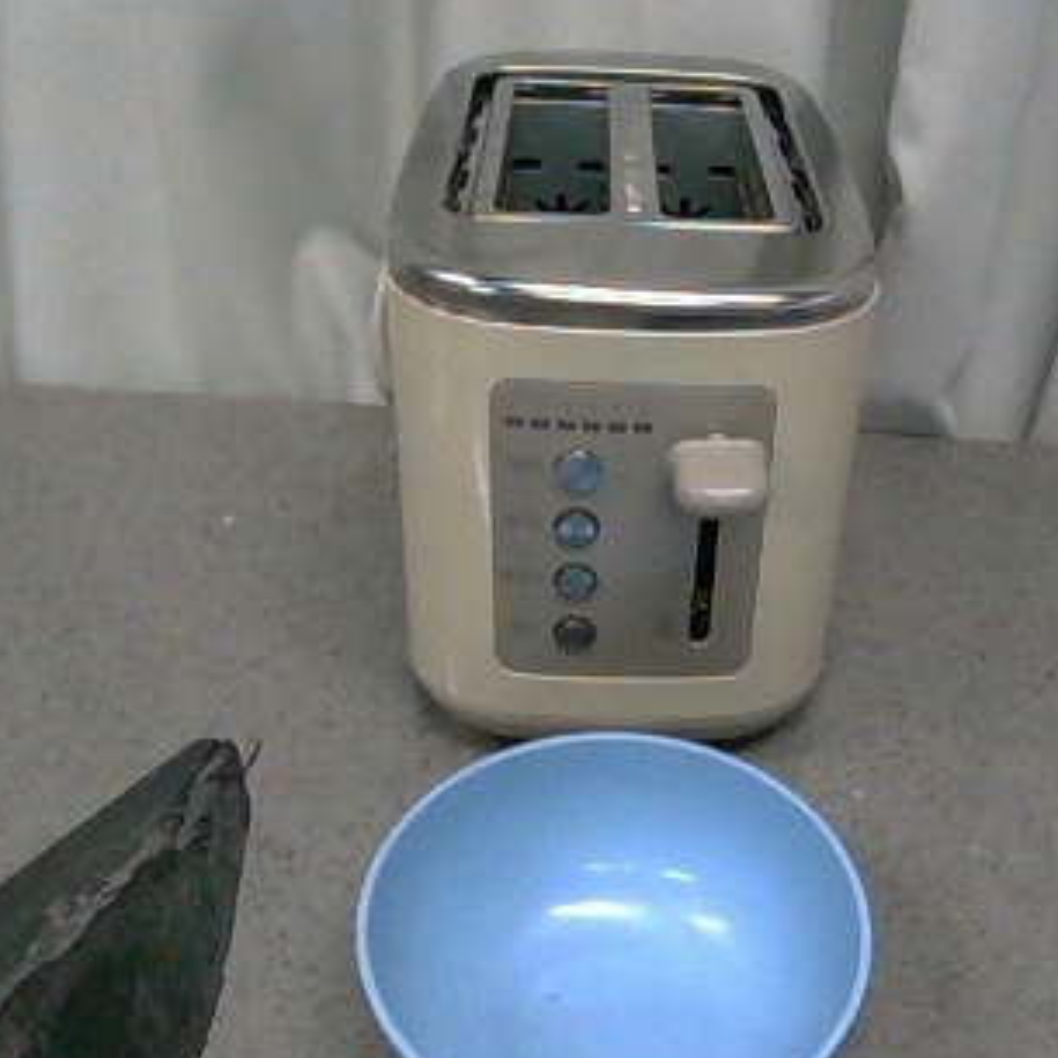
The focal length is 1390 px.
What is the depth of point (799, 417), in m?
0.414
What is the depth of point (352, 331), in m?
0.692
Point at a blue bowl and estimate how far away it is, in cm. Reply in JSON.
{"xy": [615, 934], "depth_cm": 42.4}
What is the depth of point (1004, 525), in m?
0.645
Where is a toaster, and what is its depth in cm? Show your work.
Location: (629, 282)
Endpoints: (394, 390), (859, 403)
Apparent size = sqrt((859 - 394)^2 + (403 - 390)^2) = 465 px
Physical size ≈ 14.2 cm
Depth = focal length * physical size / apparent size = 1390 * 14.2 / 465 = 42.4 cm
